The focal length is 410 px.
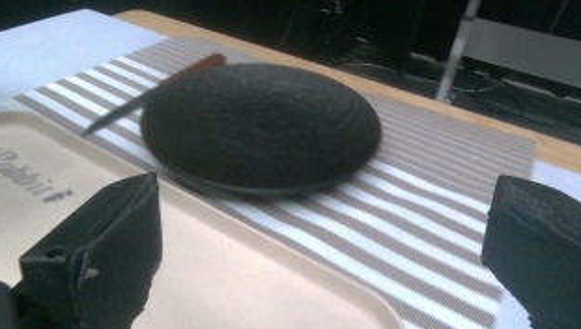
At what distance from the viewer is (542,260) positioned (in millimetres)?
73

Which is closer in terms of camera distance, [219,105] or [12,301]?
[12,301]

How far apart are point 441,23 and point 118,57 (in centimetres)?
178.3

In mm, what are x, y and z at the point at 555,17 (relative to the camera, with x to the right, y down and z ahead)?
(1032, -570, 1609)

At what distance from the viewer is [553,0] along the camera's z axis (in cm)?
158.6

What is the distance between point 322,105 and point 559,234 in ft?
1.109

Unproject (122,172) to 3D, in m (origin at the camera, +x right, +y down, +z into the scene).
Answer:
(-0.128, 0.007, 0.306)

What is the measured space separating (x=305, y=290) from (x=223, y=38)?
46.8 centimetres

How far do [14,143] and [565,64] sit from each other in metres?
1.688

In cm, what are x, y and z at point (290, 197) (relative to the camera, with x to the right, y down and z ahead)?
(0.0, 2.5, 31.0)

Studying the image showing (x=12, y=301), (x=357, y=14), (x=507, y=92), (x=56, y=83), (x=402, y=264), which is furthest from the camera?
(x=357, y=14)

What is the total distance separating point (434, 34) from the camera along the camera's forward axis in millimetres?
1973

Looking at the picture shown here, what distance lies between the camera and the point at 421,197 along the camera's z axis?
324mm

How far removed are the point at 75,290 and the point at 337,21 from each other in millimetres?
1988

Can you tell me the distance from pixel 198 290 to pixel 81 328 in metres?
0.179

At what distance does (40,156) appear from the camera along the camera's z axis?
320mm

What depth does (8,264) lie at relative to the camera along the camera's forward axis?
9.36 inches

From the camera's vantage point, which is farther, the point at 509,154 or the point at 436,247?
the point at 509,154

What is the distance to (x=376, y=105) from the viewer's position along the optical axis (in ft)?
1.450

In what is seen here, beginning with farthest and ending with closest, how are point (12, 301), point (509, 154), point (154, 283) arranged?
1. point (509, 154)
2. point (154, 283)
3. point (12, 301)

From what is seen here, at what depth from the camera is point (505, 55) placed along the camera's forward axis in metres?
1.563

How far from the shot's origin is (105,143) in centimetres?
34.6

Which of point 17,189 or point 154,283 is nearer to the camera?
point 154,283
